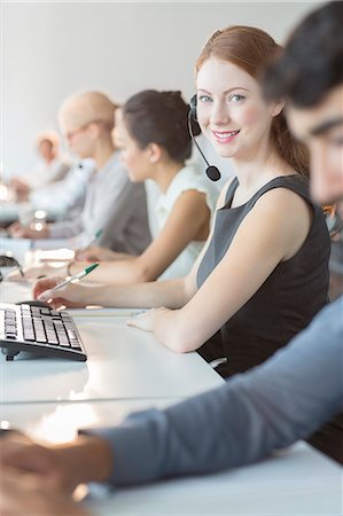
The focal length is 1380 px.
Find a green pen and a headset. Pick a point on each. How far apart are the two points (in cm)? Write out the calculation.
Green pen: pixel (77, 275), depth ≈ 242.0 cm
Headset: pixel (194, 118), depth ≈ 242.6 cm
Difference in the image plane ≈ 34.5 cm
Depth difference = 242.6 - 242.0 = 0.6 cm
Total distance = √(difference in the image plane² + depth difference²) = √(34.5² + 0.6²) = 34.5 cm
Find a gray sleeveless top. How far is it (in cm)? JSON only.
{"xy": [280, 286], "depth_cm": 211.8}
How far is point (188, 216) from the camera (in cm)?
277.9
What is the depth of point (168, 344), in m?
2.041
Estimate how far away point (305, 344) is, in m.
1.508
